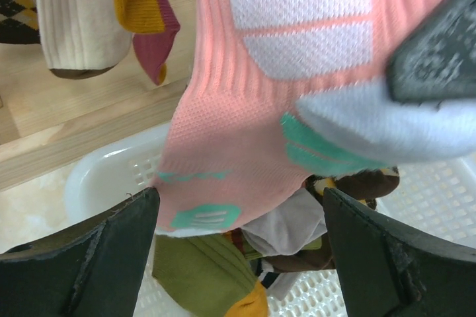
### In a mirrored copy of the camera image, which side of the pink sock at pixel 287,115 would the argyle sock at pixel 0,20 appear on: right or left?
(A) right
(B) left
A

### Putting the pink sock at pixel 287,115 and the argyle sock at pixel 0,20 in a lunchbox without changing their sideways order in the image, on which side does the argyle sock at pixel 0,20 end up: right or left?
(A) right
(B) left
B

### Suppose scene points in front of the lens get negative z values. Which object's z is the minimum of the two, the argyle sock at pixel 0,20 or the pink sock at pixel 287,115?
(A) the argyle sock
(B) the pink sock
A

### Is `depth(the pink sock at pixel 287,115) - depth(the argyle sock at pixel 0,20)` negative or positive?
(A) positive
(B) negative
B

